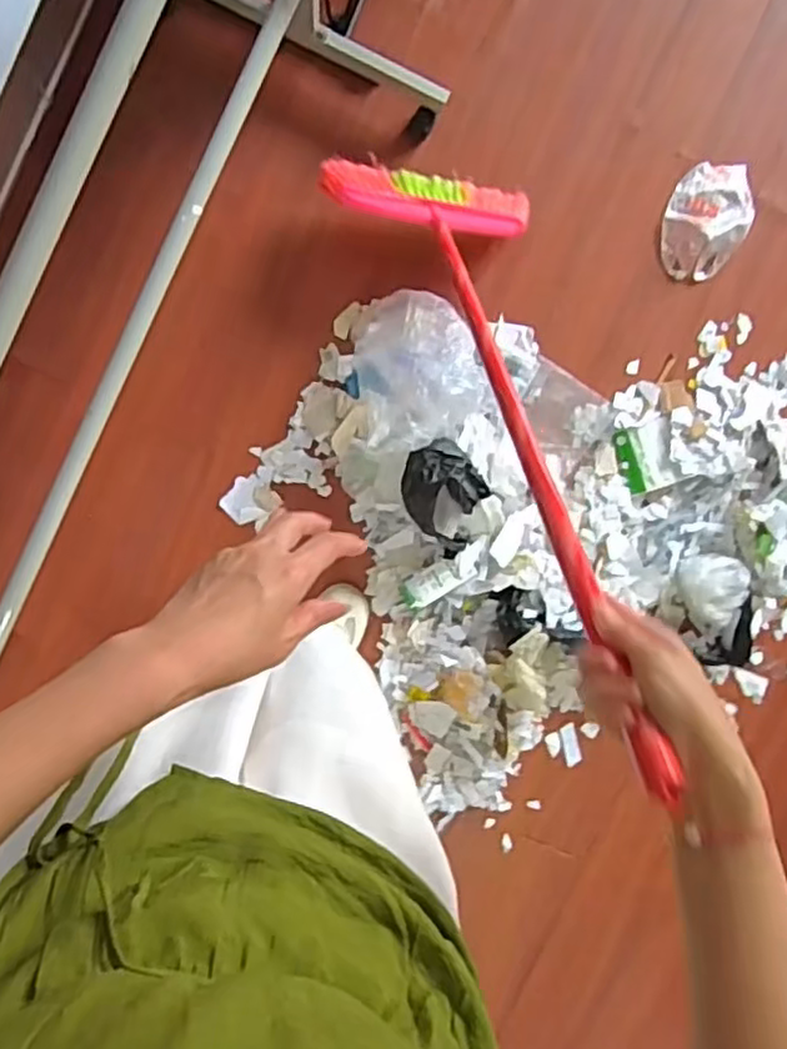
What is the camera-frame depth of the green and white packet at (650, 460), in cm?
129.5
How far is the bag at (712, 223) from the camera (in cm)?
126.6
